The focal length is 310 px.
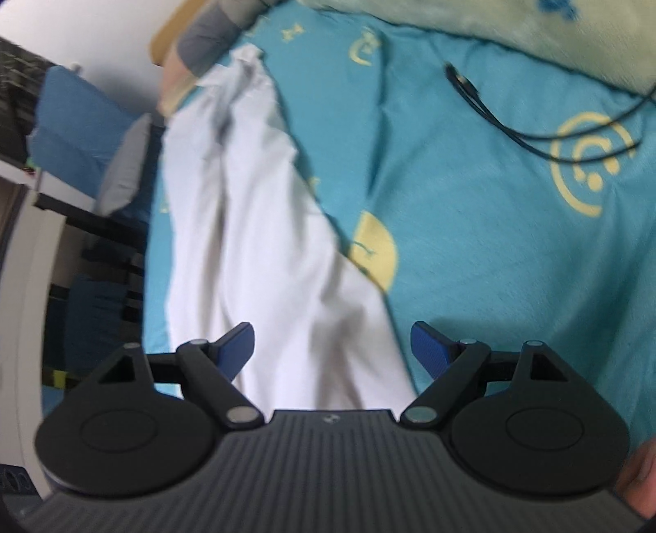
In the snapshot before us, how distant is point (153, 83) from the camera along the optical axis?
95.0 centimetres

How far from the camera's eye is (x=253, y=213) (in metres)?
0.261

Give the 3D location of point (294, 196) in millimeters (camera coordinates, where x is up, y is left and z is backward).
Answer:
(56, 27, -239)

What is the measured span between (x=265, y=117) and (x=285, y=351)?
0.802 ft

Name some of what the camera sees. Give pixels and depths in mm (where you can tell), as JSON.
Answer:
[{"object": "turquoise printed bedsheet", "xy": [472, 229], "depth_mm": 179}, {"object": "thin black cable", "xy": [501, 126]}, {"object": "pale green fleece blanket", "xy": [472, 28], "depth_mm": 188}]

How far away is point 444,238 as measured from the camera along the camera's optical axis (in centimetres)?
18.5

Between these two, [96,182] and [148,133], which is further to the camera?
[96,182]

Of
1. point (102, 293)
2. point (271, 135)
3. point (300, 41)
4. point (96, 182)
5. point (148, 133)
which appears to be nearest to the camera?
point (271, 135)

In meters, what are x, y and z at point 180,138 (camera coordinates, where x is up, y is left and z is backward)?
(0.230, 0.269, -0.472)

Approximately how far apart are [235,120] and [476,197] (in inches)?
12.24

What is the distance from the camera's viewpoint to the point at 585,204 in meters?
0.144

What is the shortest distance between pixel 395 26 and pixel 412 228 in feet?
0.879

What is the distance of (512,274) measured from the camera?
0.160 metres

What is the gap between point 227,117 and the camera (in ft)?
1.212

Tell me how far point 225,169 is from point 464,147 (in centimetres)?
25.9

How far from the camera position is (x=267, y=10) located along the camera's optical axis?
502mm

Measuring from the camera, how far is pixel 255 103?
0.331 metres

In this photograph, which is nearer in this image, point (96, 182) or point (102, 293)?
point (102, 293)
